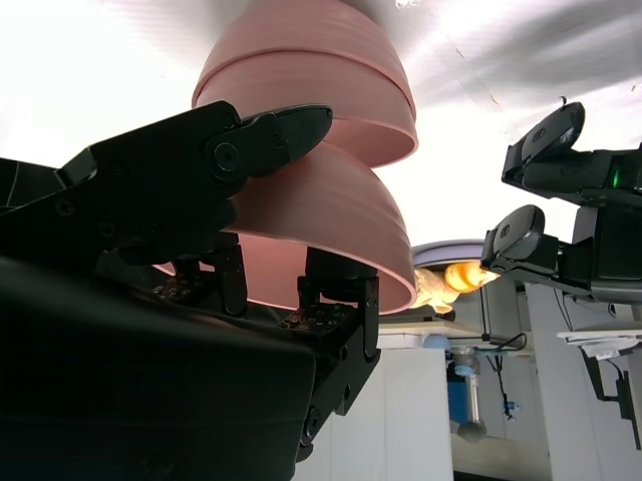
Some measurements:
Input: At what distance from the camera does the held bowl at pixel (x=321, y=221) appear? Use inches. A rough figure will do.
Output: 5 inches
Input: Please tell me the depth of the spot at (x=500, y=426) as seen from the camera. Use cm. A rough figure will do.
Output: 278 centimetres
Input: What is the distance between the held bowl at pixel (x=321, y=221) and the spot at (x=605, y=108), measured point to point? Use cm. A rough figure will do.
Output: 32 centimetres
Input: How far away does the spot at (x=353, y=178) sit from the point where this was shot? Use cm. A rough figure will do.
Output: 14 centimetres
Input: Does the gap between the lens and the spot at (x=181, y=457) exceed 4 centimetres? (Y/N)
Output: Y
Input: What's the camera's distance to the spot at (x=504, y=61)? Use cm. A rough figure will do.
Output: 26 centimetres
